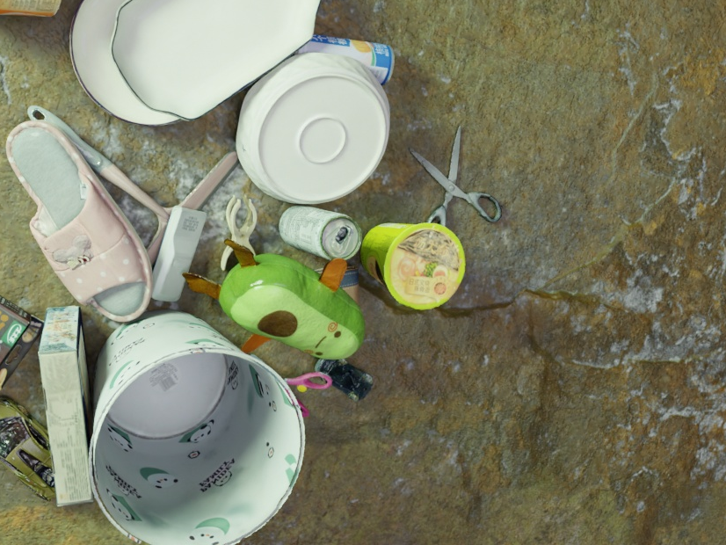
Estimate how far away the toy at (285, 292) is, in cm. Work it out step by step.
Edge pixels: (189, 287), (363, 317)
True size ≈ 22.0 cm
Apparent size = √((363 − 189)² + (317 − 287)²) = 177 px
Focal length ≈ 810 px
Distance = focal length × true size ÷ apparent size = 810 × 22.0 ÷ 177 = 100.7 cm
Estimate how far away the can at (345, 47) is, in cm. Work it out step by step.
Edge pixels: (309, 40), (392, 70)
True size ≈ 11.5 cm
Apparent size = √((392 − 309)² + (70 − 40)²) = 88 px
Distance = focal length × true size ÷ apparent size = 810 × 11.5 ÷ 88 = 105.9 cm
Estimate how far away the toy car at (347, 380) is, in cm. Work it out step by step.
Edge pixels: (319, 359), (368, 393)
True size ≈ 8.3 cm
Apparent size = √((368 − 319)² + (393 − 359)²) = 60 px
Distance = focal length × true size ÷ apparent size = 810 × 8.3 ÷ 60 = 112.1 cm
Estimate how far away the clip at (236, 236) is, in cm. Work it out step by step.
Edge pixels: (232, 196), (225, 270)
True size ≈ 9.8 cm
Apparent size = √((232 − 225)² + (270 − 196)²) = 74 px
Distance = focal length × true size ÷ apparent size = 810 × 9.8 ÷ 74 = 107.3 cm
